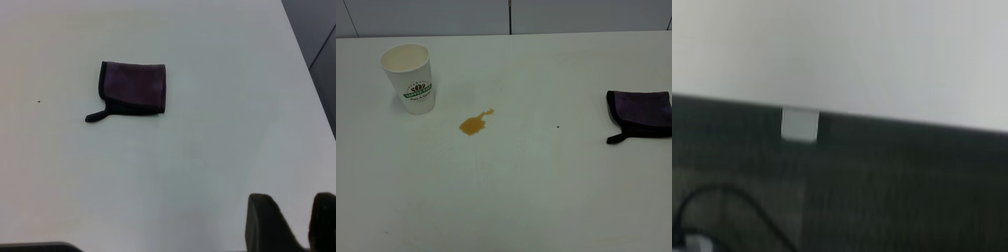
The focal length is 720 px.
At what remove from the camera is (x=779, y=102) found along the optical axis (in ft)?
1.441

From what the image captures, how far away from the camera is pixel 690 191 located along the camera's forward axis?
0.827 meters

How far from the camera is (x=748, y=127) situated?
34.06 inches

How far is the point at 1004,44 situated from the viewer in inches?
17.14

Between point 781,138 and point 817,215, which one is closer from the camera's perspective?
point 817,215

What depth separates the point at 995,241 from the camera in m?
0.752

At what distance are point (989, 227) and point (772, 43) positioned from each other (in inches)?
15.97

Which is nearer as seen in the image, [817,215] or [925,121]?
[925,121]

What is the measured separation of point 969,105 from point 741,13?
0.147 m

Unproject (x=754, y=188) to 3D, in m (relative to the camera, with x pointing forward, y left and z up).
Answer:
(0.812, 0.096, -0.070)

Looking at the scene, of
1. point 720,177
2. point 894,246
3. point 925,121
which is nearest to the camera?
point 925,121

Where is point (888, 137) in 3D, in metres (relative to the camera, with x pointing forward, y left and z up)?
(0.840, -0.056, -0.013)

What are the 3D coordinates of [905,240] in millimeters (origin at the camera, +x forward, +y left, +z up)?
(756, -69, -121)

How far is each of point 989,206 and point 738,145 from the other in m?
0.297

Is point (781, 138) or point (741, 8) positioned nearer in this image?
point (741, 8)

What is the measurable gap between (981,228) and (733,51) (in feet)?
1.350

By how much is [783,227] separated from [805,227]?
0.080ft

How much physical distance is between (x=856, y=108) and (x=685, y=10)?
0.118 meters

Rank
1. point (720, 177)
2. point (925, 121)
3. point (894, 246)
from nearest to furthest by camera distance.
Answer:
point (925, 121) < point (894, 246) < point (720, 177)

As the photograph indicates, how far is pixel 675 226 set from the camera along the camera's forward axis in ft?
2.536

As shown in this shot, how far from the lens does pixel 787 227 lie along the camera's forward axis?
771mm

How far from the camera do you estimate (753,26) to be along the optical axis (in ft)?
1.451

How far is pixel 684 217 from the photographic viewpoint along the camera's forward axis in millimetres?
769
